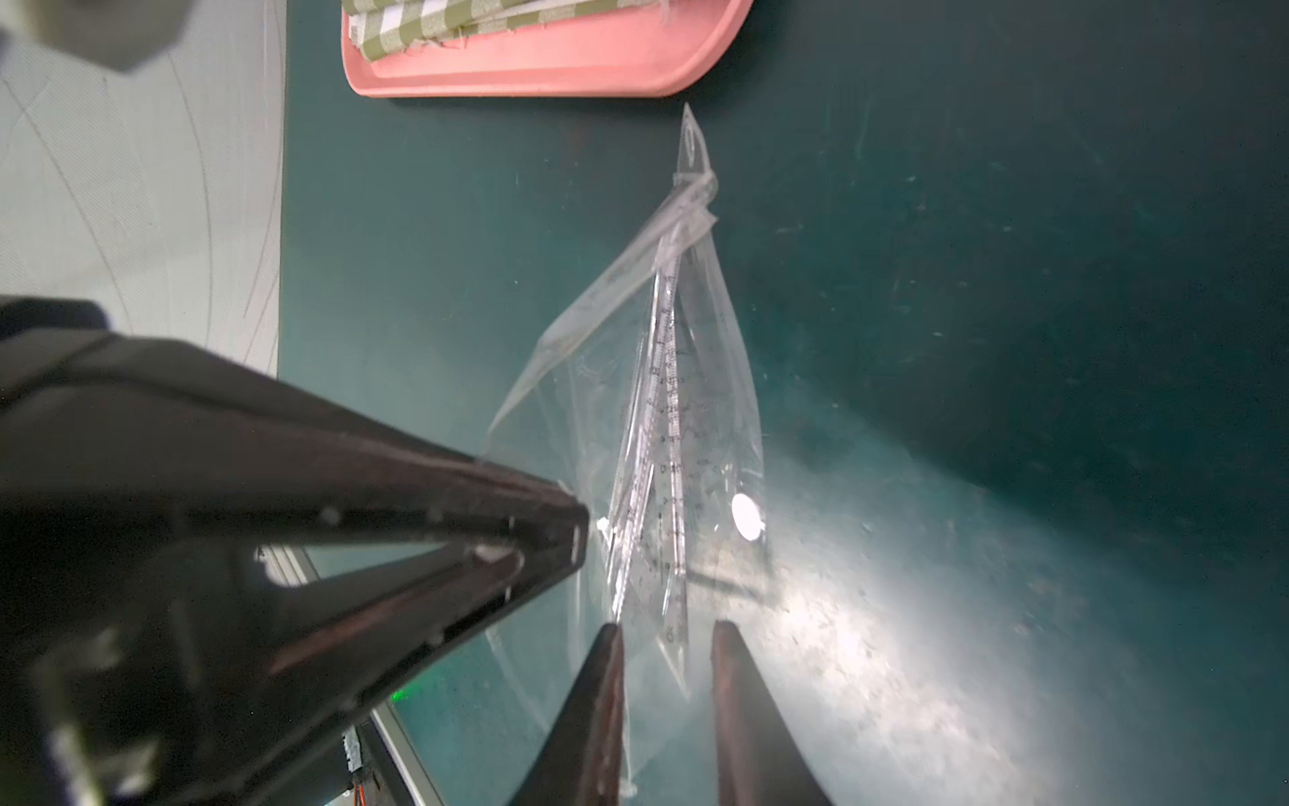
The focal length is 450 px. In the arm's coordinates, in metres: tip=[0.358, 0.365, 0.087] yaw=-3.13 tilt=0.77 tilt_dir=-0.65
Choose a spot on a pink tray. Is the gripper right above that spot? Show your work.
Pink tray: at (628, 52)
Where the gripper would land: (787, 553)
Gap right in the image ≈ -0.061 m
Gap up in the image ≈ 0.174 m
Image right, in the arm's axes = (cos(yaw), sin(yaw)) = (cos(-3.13), sin(-3.13)) = (-1.000, -0.012)
Image up, in the arm's axes = (-sin(yaw), cos(yaw)) = (0.012, -1.000)
Move = gap right · image right + gap up · image up = -0.061 · (-1.000, -0.012) + 0.174 · (0.012, -1.000) = (0.063, -0.173) m
Goal = tip + move = (0.358, 0.365) + (0.063, -0.173) = (0.421, 0.192) m
Distance to move = √(0.063² + (-0.173)²) = 0.184 m
Lined up (within 0.02 m)? 0.184 ≥ 0.02, so no
